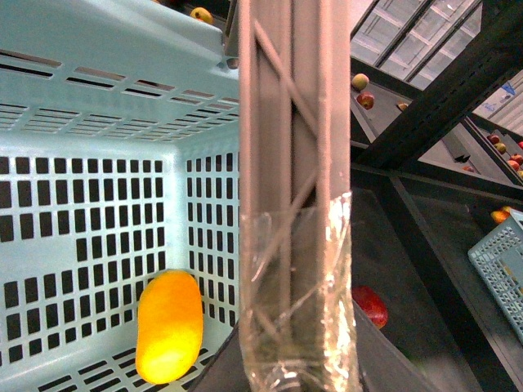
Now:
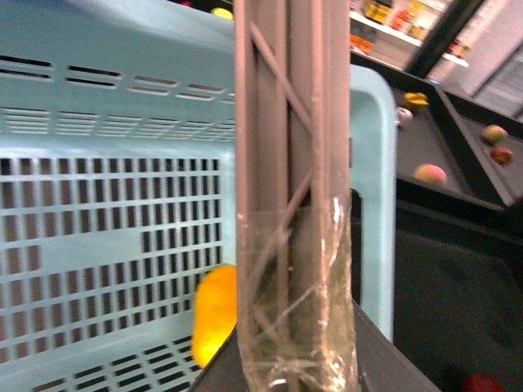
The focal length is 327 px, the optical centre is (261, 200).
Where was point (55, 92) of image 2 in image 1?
out of view
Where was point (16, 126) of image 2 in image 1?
out of view
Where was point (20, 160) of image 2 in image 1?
out of view
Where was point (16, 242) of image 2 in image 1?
out of view
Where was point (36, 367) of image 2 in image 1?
out of view
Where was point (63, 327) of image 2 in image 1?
out of view
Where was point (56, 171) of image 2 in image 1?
out of view
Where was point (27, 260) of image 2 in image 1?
out of view
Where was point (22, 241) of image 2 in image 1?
out of view
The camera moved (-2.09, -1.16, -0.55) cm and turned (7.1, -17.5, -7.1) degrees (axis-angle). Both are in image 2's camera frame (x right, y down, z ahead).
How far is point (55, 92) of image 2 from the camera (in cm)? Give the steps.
Match in image 1: out of view, so can't triangulate
Depth by eye ≈ 16.9 cm
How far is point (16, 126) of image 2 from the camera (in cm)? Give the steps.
Match in image 1: out of view, so can't triangulate
Depth by eye ≈ 22.9 cm
